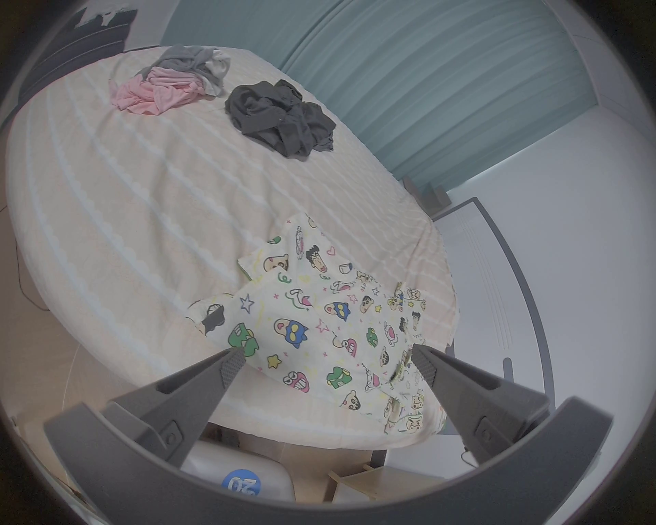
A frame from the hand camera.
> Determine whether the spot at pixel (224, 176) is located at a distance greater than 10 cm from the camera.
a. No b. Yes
b.
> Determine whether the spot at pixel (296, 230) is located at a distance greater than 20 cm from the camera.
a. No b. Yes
b.
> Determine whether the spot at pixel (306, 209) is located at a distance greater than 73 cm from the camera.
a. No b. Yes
a.
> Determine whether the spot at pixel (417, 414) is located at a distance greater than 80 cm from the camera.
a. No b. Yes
a.
